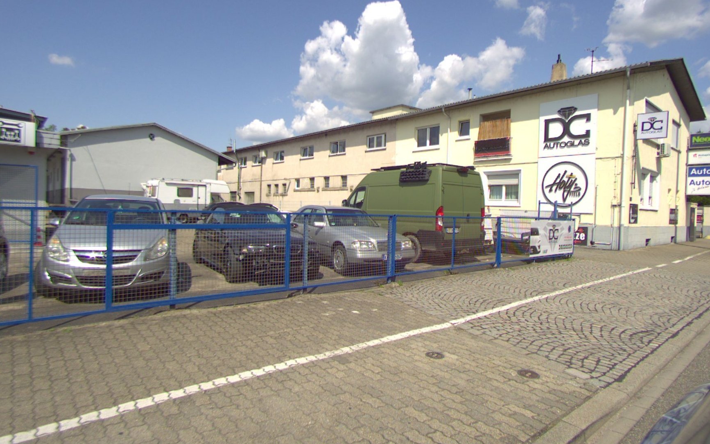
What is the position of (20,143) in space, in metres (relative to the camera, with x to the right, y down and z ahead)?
(-8.87, -1.99, 10.61)

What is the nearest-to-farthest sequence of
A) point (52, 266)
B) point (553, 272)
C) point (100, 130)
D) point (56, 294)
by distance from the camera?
1. point (52, 266)
2. point (56, 294)
3. point (553, 272)
4. point (100, 130)

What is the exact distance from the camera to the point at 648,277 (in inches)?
380

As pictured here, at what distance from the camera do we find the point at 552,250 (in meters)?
12.3

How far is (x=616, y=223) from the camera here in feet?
56.6

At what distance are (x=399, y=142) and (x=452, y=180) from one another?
1652cm

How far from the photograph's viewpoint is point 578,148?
60.0 feet

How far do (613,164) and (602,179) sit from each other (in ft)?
2.35

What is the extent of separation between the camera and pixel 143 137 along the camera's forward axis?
101 feet

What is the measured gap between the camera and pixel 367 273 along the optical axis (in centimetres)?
887

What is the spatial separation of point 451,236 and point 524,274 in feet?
6.76

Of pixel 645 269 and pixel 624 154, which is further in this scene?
pixel 624 154

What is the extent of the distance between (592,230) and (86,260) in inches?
736

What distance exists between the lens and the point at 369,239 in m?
8.33

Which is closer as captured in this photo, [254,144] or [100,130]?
[100,130]

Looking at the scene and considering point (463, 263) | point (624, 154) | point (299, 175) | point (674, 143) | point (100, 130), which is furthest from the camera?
point (299, 175)

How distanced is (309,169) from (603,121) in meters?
21.9

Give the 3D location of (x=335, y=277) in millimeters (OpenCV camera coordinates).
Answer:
(-400, 1058, 8040)

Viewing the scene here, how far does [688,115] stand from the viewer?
22.9 metres

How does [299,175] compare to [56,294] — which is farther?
[299,175]

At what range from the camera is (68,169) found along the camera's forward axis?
90.9 feet

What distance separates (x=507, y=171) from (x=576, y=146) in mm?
3406

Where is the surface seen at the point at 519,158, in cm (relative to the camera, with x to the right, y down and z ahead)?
(820, -304, 2036)
